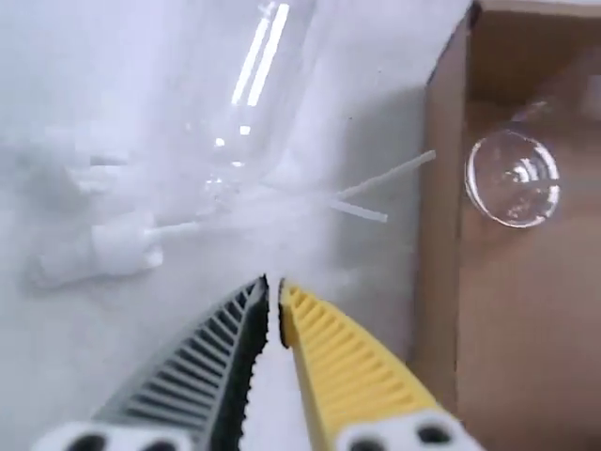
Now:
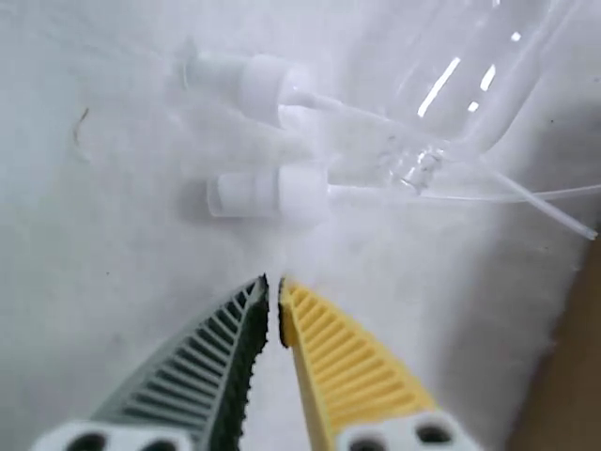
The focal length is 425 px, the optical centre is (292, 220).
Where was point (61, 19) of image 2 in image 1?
out of view
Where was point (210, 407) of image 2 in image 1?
on the gripper
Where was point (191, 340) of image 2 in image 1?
on the gripper
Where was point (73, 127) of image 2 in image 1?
out of view
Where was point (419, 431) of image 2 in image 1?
on the gripper
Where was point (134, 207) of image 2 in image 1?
out of view
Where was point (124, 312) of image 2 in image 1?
out of view
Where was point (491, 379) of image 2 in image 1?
hidden
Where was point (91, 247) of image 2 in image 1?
out of view
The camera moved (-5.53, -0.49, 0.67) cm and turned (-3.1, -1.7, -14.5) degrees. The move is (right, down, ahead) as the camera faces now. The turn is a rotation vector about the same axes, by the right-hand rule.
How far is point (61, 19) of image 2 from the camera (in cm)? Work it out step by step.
In image 1: out of view, so can't triangulate
Depth ≈ 15.8 cm
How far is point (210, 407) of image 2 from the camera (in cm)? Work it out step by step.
In image 1: it moves with the camera, so can't triangulate
Depth ≈ 8.3 cm
